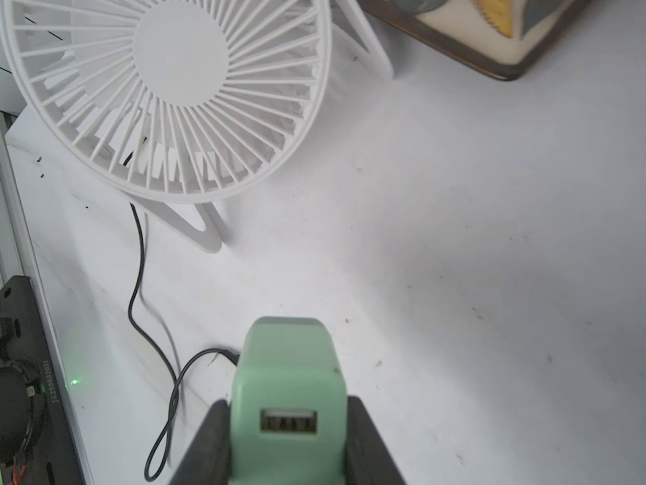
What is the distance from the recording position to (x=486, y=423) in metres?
0.16

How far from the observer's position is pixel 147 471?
0.714 ft

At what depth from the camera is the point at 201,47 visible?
14.1cm

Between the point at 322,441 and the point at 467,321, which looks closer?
the point at 322,441

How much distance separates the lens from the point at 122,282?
0.818 ft

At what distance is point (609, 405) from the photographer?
0.15m

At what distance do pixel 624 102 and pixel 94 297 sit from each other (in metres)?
0.33

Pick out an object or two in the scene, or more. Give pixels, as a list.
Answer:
- black cord (138, 282)

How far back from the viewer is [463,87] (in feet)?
0.60

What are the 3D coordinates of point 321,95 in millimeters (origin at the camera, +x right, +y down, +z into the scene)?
(-2, -62, 155)

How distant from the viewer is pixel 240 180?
0.16 metres

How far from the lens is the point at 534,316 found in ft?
0.53

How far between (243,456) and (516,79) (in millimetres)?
188

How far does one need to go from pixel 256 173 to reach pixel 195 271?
9.8 centimetres

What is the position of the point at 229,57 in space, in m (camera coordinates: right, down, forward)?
(-0.041, -0.076, 0.146)

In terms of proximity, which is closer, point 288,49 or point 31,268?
point 288,49

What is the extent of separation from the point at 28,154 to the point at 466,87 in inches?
15.10

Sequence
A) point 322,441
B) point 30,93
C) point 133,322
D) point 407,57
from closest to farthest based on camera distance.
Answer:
point 322,441 < point 30,93 < point 407,57 < point 133,322
